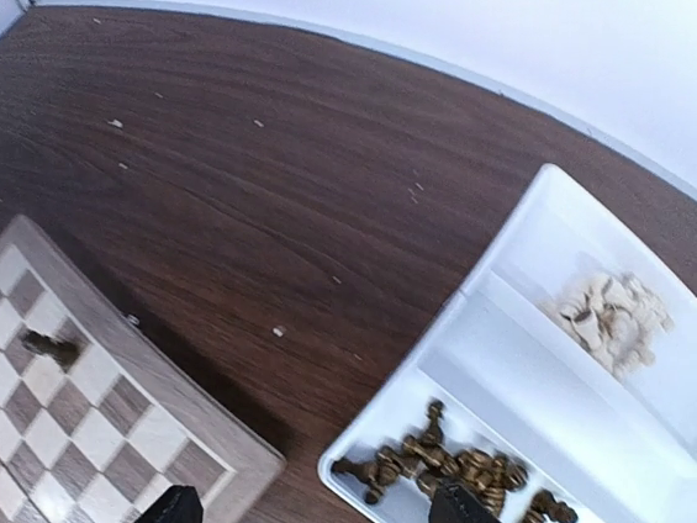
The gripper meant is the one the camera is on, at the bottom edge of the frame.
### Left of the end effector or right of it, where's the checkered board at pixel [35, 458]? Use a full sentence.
Horizontally, the checkered board at pixel [35, 458] is offset from the gripper to the left.

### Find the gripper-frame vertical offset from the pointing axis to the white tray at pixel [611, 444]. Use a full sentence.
In the end effector's frame, the vertical correction needed to align with the white tray at pixel [611, 444] is 4 inches down.

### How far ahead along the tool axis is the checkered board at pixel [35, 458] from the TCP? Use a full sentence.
Ignoring sideways offset, the checkered board at pixel [35, 458] is ahead of the fingertips along the gripper's pointing direction by 4 inches.

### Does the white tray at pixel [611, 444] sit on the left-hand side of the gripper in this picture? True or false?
false

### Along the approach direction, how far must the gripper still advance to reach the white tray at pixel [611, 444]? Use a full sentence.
Ignoring sideways offset, the white tray at pixel [611, 444] is ahead of the fingertips along the gripper's pointing direction by 4 inches.

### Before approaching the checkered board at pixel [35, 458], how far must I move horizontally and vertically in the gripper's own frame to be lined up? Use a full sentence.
The in-plane displacement from the gripper axis to the checkered board at pixel [35, 458] amounts to 7 inches left and 4 inches down.

